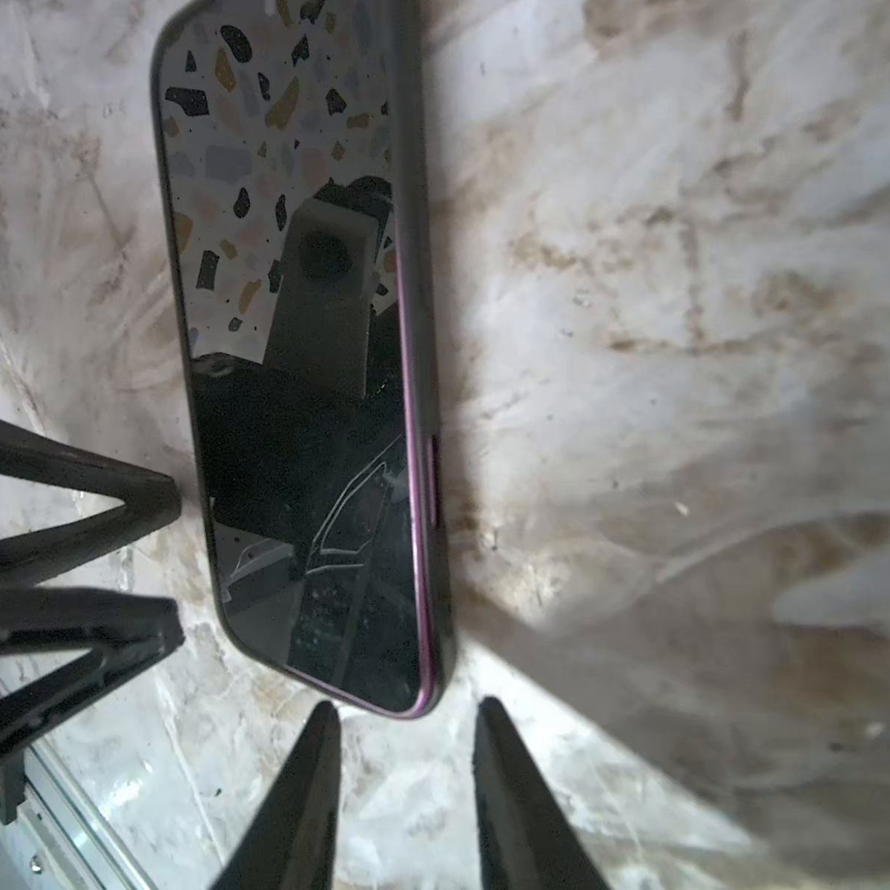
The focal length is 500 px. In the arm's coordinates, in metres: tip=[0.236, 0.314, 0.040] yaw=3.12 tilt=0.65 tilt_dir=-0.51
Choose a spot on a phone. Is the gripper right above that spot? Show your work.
Phone: at (287, 103)
Spot straight below the gripper: (442, 683)
Offset right in the picture: about -0.034 m
Offset up in the picture: about 0.112 m
Picture right, in the arm's axes = (cos(yaw), sin(yaw)) = (cos(3.12), sin(3.12)) = (-1.000, 0.022)
Picture up, in the arm's axes = (-sin(yaw), cos(yaw)) = (-0.022, -1.000)
Move = offset right * picture right + offset up * picture up = -0.034 * (-1.000, 0.022) + 0.112 * (-0.022, -1.000) = (0.032, -0.113) m
New position = tip + move = (0.236, 0.314) + (0.032, -0.113) = (0.268, 0.201) m
Distance to move = sqrt(0.032^2 + (-0.113)^2) = 0.117 m
Lined up (within 0.02 m)? 0.117 >= 0.02, so no
